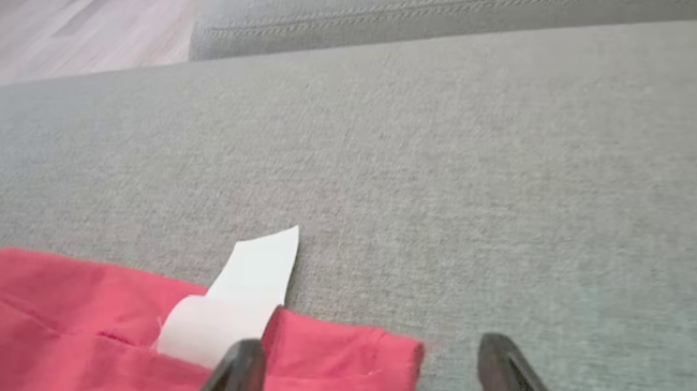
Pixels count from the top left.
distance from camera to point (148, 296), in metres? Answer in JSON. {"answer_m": 0.156}
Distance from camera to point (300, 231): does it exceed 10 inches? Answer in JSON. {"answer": false}
